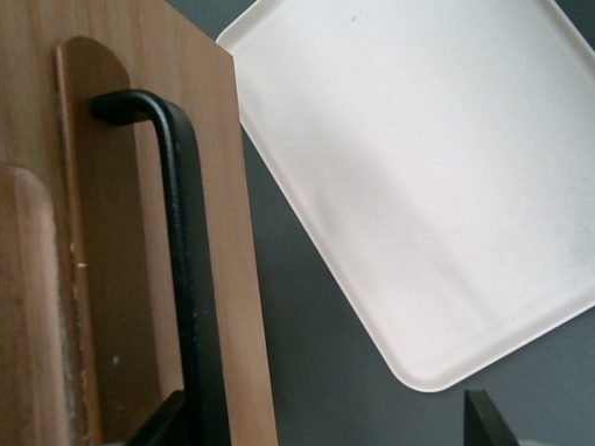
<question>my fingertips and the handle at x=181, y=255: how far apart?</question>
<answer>6.8 centimeters</answer>
